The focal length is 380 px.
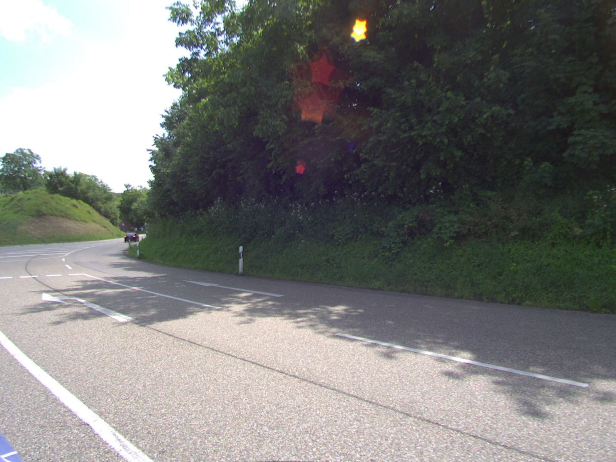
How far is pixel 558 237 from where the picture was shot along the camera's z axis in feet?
31.8

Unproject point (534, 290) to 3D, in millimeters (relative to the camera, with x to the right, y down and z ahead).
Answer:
(4941, 1268, 8783)

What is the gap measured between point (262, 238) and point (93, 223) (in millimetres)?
71762

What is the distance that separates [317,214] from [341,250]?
276 cm

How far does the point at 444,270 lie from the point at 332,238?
4.70 metres

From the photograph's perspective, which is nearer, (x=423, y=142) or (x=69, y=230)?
(x=423, y=142)

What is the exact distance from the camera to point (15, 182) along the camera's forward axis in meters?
74.0

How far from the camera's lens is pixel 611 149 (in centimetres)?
929

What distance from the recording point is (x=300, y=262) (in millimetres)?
13633

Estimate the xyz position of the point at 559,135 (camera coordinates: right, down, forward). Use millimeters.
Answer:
(6764, -2513, 10865)

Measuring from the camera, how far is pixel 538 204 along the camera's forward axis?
10.6 m

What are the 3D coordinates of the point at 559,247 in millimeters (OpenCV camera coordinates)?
(5907, 378, 9467)

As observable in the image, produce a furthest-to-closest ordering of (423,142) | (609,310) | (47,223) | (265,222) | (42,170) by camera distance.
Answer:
(42,170) > (47,223) > (265,222) > (423,142) > (609,310)

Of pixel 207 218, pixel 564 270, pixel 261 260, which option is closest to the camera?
pixel 564 270

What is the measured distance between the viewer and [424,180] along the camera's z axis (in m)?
13.9

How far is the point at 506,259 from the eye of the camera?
9727 millimetres

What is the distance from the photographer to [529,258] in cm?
960

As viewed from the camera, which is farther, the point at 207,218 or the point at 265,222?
the point at 207,218

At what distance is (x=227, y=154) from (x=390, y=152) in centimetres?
1048

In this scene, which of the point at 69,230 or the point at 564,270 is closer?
the point at 564,270

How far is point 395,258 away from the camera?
11579mm

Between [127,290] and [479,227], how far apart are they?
985 centimetres

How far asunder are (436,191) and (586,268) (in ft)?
17.9
